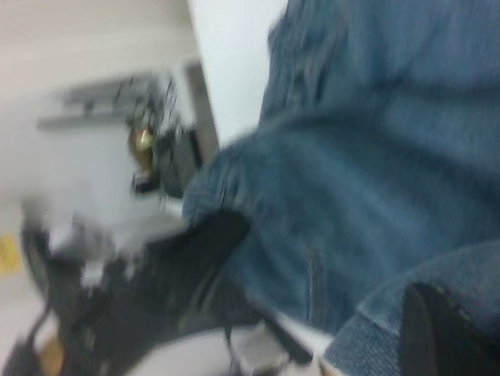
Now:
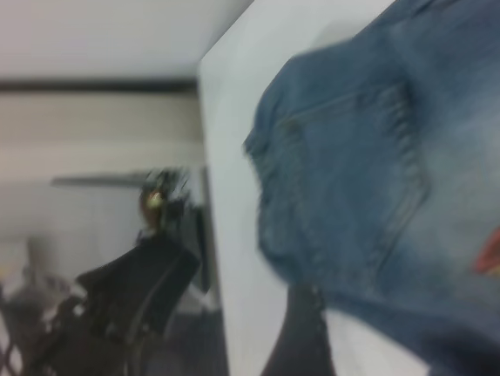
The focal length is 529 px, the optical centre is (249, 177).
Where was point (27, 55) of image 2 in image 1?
out of view
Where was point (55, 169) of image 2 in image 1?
[38, 85]
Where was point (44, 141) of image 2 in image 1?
[22, 57]
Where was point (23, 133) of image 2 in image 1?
out of view
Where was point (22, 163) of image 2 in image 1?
[3, 83]
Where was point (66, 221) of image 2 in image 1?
[57, 176]
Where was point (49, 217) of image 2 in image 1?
[38, 175]
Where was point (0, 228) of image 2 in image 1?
out of view
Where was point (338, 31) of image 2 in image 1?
out of view
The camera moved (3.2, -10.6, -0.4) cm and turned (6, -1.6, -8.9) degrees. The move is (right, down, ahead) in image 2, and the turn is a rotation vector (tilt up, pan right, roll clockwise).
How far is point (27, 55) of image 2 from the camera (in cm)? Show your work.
Same point in image 1: out of view, so can't triangulate
Depth by eye ≈ 83.3 cm
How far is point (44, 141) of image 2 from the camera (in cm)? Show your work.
Same point in image 1: (22, 57)
Lens distortion: small
Without the rotation = (22, 57) rotated by (-6, 1.6, 8.9) degrees = (60, 84)
Shift in y = 84 − 141 = -57 px
Pixels from centre = 84 − 177 = -93 px
Depth = (focal length × move down − pixels from centre × move ahead) / shift = (529 × (-10.6) − (-93) × (-0.4)) / (-57) = (-5607.4 − 37.2) / (-57) = -5644.6 / (-57) = 99.0 cm
